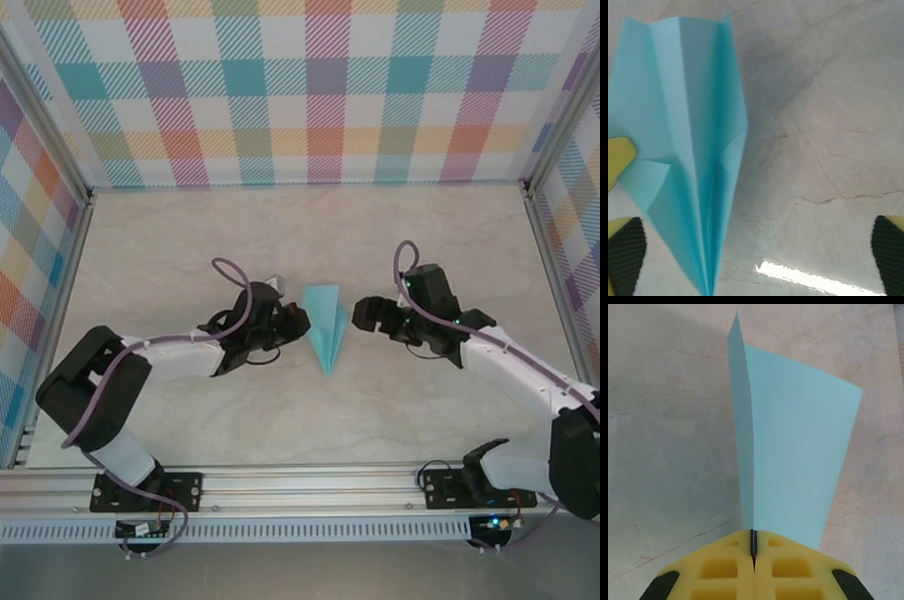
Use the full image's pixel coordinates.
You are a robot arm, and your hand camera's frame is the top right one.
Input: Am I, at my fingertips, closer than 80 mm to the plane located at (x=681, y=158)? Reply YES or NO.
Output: NO.
